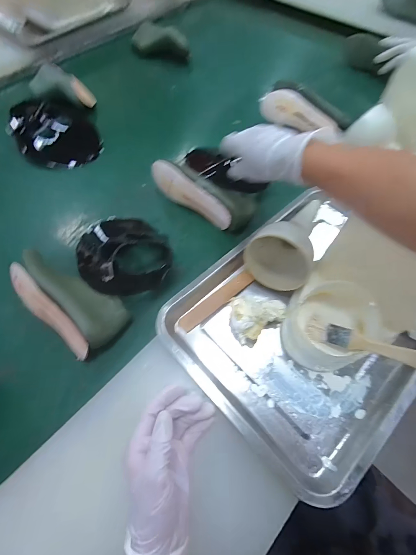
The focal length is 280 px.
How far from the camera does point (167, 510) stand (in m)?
0.243

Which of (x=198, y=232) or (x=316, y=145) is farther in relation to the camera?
(x=198, y=232)

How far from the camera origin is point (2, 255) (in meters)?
0.493

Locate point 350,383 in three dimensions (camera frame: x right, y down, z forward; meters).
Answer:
(0.180, 0.134, 0.352)

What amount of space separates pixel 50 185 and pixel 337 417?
0.643 metres

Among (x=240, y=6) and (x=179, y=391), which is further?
(x=240, y=6)

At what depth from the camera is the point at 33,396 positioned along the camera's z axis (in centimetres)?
39.3

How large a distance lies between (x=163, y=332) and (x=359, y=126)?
1.643ft

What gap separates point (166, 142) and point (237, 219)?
53.1 centimetres

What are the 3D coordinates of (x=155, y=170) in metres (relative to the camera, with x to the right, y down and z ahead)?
(-0.104, -0.211, 0.548)

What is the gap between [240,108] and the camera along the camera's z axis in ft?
3.047

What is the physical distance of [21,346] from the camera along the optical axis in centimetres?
43.8

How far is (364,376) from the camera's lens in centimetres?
35.6

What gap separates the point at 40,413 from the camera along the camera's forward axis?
0.380m

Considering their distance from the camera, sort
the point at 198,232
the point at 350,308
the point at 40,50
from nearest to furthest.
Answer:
the point at 350,308 → the point at 198,232 → the point at 40,50

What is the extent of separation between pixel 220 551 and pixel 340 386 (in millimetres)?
217

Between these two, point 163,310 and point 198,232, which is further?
point 198,232

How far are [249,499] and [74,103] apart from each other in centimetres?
84.4

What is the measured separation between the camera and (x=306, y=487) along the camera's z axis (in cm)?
28.1

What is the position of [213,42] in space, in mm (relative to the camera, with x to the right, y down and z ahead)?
(17, -688, 819)

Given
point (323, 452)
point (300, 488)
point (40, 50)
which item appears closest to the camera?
point (300, 488)

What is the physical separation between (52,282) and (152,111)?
2.216ft

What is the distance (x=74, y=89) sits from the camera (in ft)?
2.170
